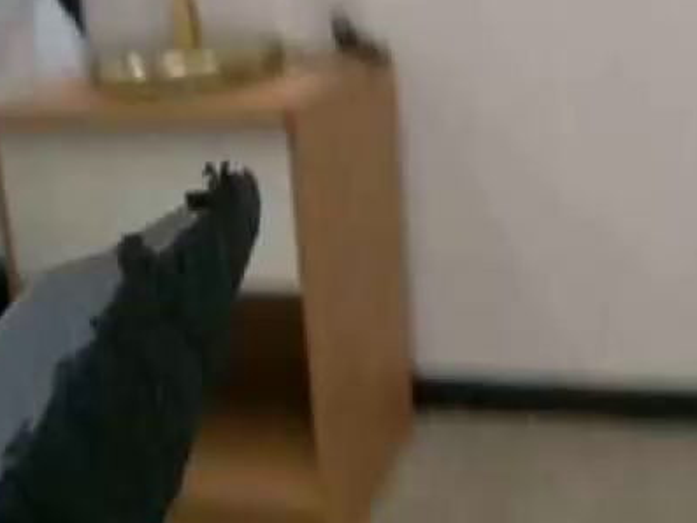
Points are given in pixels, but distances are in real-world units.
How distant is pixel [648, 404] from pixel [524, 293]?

22.6 cm

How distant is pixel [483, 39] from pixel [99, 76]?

49.6 cm

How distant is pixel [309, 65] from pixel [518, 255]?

36.4 cm

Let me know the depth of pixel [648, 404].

Roughly 122.4 cm.

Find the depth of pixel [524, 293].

I'd say 125.6 cm.

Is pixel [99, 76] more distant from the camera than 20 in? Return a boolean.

true

